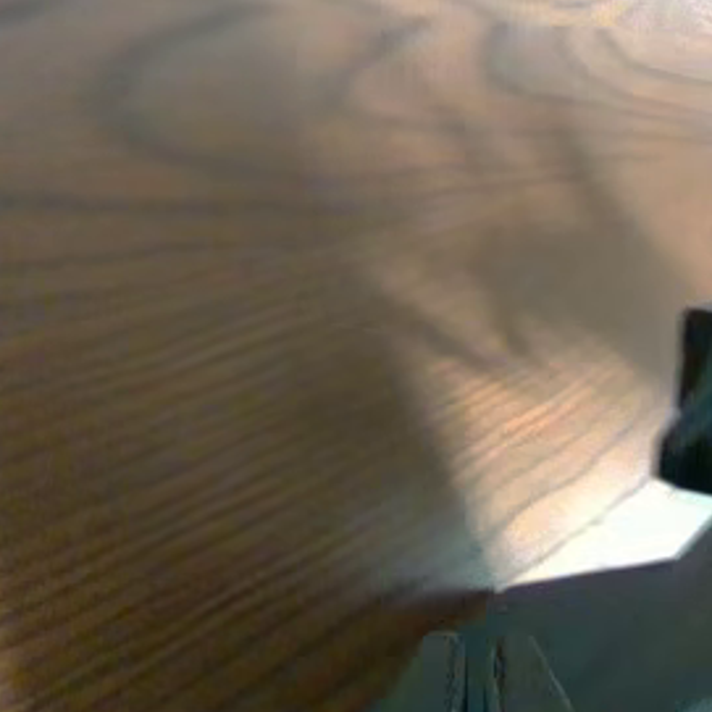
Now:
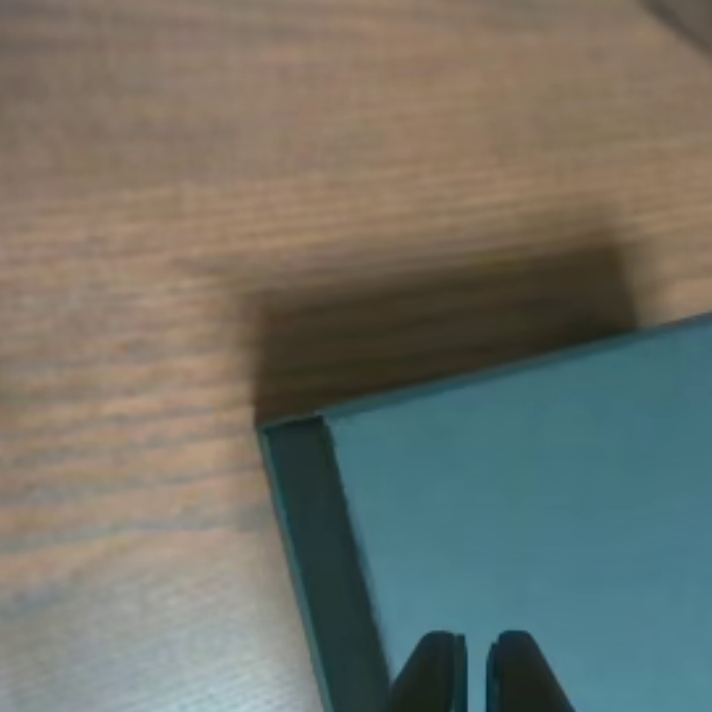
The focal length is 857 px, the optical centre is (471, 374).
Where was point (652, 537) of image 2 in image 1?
out of view
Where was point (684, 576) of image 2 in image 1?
out of view
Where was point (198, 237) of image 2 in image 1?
out of view
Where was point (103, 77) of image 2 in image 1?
out of view
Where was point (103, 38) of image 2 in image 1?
out of view
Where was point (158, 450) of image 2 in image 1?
out of view
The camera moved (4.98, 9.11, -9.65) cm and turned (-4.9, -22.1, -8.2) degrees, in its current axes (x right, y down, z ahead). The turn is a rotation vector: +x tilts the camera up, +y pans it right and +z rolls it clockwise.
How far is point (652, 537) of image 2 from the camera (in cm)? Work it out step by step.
Match in image 1: out of view, so can't triangulate
Depth ≈ 31.6 cm
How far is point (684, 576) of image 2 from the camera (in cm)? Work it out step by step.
Match in image 1: out of view, so can't triangulate
Depth ≈ 32.1 cm
